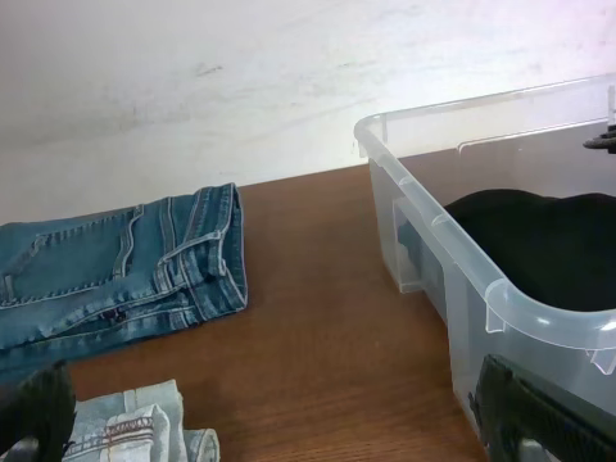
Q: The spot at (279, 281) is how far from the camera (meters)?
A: That's 0.413 m.
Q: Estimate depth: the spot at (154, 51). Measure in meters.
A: About 0.535 m from the camera.
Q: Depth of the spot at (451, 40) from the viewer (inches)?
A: Approximately 22.9 in.
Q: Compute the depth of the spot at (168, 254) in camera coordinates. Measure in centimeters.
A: Close to 36.2 cm.
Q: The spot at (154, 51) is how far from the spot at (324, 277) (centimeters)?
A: Straight line: 37.8 cm.
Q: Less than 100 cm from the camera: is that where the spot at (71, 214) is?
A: yes
